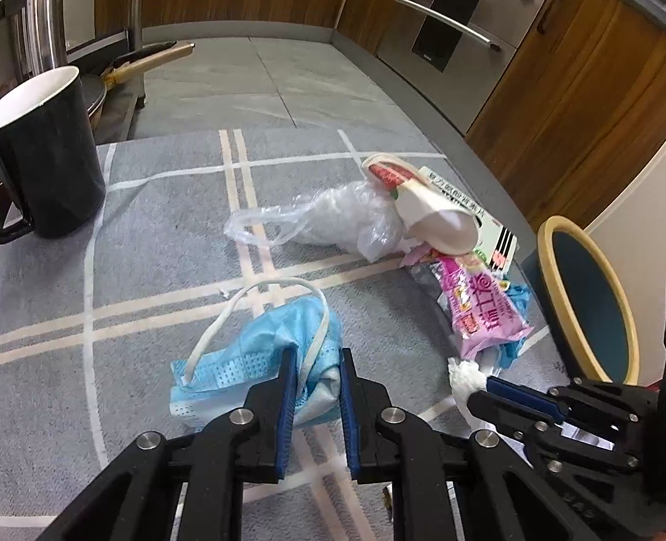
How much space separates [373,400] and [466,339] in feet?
0.390

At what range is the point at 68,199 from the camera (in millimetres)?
147

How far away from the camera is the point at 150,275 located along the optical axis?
0.568ft

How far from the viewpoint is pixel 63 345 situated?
12.8 cm

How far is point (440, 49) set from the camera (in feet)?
2.311

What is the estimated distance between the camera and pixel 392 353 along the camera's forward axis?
0.632 ft

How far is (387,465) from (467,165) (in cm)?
85.4

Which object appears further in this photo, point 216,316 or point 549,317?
point 549,317

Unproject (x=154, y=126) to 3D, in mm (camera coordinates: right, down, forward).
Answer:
(-429, -363, 587)

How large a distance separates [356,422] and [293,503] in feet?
0.327

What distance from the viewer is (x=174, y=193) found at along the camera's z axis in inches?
8.38

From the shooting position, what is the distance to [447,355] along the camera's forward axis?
20.2 centimetres

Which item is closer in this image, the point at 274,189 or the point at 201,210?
the point at 201,210

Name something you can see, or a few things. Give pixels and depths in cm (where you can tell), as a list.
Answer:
- clear plastic bag (341, 217)
- black mug (47, 153)
- crumpled blue face mask (248, 359): 11.4 cm
- grey cloth-covered table (150, 270): 17.5 cm

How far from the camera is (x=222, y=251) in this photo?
200 mm

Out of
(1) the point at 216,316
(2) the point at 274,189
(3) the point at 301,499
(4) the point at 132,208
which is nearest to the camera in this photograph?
(3) the point at 301,499

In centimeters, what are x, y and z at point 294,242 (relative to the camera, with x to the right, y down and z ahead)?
(-2.7, -2.0, 21.2)

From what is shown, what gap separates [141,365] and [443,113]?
3.120ft
